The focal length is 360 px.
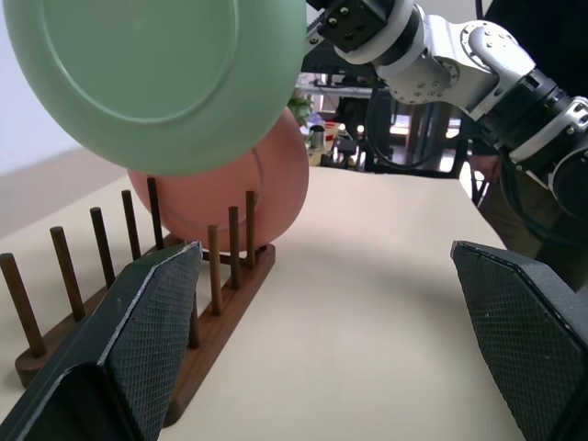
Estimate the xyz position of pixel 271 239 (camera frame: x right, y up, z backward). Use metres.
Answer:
(-0.024, -0.014, -0.366)

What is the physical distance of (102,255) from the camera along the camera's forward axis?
0.966ft

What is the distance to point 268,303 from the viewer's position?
33.6 centimetres

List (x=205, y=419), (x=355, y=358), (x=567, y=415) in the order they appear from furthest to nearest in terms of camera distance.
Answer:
(x=355, y=358) → (x=205, y=419) → (x=567, y=415)

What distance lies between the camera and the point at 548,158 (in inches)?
11.45

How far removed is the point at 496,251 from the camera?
0.289ft

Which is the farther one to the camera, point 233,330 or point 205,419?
point 233,330

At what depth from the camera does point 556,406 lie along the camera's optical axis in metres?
0.062

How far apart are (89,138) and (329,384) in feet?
0.723

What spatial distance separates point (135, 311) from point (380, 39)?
0.260m

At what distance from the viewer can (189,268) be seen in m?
0.092

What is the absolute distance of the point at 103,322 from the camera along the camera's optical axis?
2.44 inches

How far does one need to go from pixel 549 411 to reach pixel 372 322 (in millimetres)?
257

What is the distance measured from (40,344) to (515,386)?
0.926 ft

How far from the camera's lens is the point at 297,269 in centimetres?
38.9

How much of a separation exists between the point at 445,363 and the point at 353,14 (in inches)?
10.33

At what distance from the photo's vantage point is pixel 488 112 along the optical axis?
302 mm

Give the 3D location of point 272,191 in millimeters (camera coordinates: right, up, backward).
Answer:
(-21, 31, -332)

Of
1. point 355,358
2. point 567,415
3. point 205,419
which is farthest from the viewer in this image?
point 355,358

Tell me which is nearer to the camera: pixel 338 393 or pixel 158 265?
pixel 158 265

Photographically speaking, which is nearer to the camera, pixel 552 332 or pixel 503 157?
pixel 552 332

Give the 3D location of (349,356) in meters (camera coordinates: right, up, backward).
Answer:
(0.042, -0.102, -0.279)

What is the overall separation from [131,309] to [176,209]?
31.6 cm
